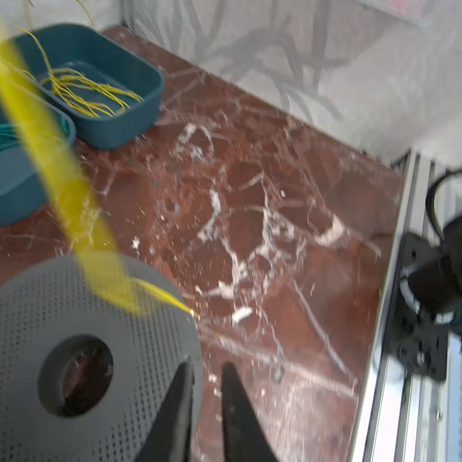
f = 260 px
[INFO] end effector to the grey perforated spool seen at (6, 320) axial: 10 cm
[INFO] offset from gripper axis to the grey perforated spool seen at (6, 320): left by 16 cm, then down by 7 cm
